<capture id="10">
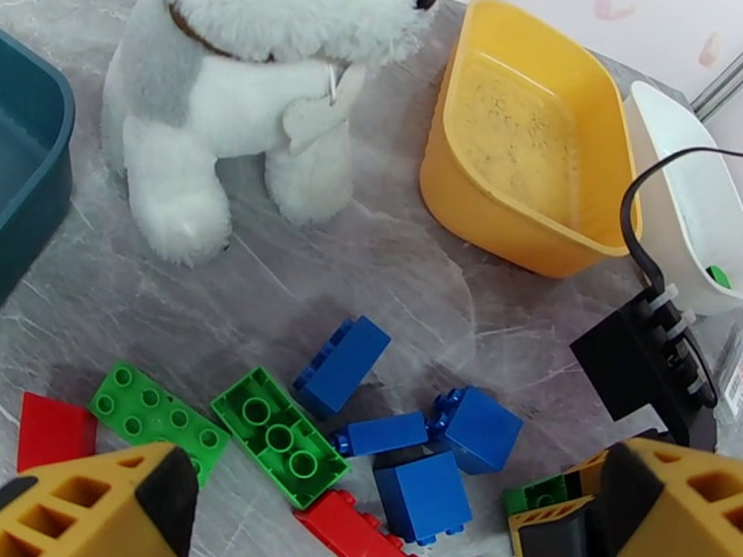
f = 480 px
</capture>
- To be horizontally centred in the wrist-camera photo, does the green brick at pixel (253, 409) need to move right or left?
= right
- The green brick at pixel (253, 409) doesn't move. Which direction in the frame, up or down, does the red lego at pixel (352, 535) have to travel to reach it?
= up
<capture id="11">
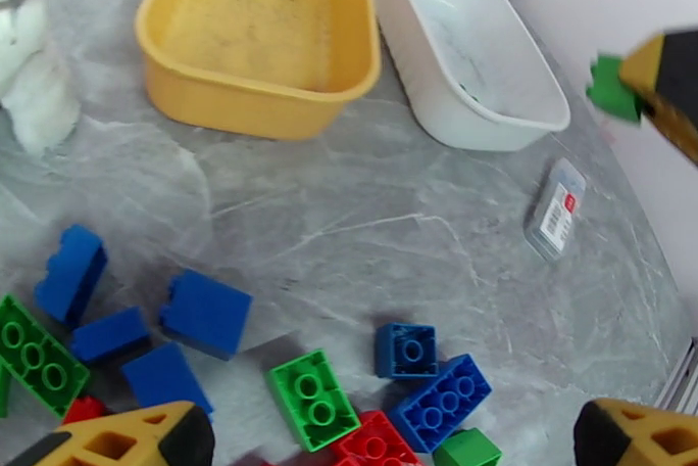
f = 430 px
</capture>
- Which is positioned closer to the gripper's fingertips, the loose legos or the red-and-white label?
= loose legos
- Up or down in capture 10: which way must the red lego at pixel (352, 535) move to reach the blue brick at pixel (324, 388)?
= up
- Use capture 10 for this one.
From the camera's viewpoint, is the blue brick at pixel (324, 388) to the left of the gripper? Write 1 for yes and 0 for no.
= 1
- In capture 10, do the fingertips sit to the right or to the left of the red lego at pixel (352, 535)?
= right
